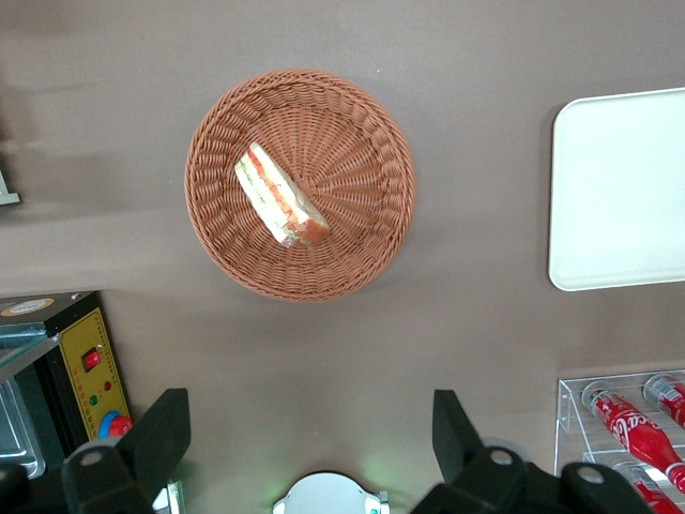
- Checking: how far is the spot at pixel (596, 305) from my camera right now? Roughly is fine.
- 24 in
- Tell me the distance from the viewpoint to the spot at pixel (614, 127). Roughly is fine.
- 22 in
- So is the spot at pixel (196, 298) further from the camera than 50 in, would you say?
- nope
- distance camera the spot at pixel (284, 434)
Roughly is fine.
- 27 in
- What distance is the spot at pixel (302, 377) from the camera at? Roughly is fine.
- 26 in
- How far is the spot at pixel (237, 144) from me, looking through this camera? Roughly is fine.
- 22 in
